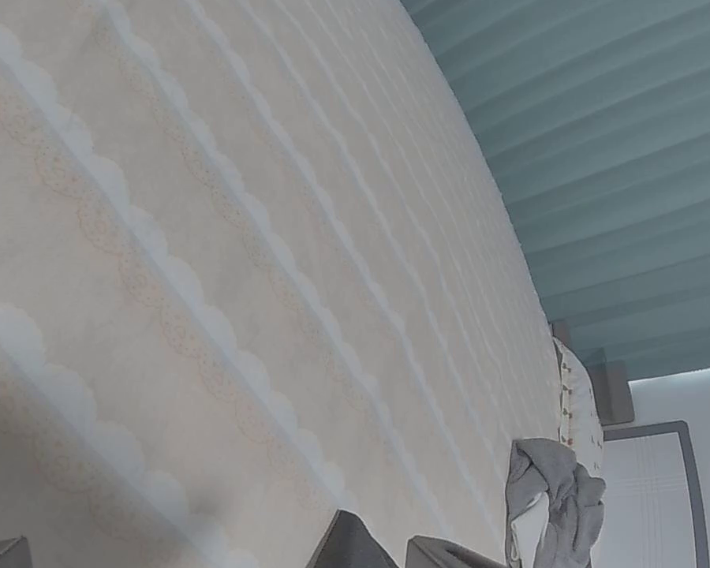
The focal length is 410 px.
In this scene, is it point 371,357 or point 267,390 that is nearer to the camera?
point 267,390

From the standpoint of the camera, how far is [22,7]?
13.7 cm

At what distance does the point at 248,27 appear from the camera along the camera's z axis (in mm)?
302

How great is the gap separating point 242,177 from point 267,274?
0.060 metres

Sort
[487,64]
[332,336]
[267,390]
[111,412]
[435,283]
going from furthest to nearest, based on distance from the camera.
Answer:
1. [487,64]
2. [435,283]
3. [332,336]
4. [267,390]
5. [111,412]

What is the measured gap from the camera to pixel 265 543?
17.3 centimetres

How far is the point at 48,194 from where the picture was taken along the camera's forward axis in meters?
0.130

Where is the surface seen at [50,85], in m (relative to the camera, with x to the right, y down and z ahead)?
(-0.127, -0.096, 0.142)

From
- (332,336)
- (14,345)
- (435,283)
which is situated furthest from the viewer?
(435,283)

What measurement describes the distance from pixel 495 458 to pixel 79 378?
1.788 ft

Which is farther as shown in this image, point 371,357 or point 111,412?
point 371,357

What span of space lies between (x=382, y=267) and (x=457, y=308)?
0.638ft

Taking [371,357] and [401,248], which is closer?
[371,357]

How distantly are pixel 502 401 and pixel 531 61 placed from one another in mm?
1222

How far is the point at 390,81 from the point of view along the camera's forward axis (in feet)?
1.949

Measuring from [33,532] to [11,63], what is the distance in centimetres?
19.4

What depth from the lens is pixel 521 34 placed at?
1.304 meters

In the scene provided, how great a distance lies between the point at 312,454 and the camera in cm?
22.0

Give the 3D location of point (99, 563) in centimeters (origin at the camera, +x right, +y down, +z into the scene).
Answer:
(-8.4, 10.0, 10.4)

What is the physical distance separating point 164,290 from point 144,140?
0.079 meters

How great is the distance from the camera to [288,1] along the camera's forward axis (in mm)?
392

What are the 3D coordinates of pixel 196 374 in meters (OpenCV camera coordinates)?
(-0.069, 0.040, 0.168)

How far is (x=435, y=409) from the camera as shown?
0.385 meters
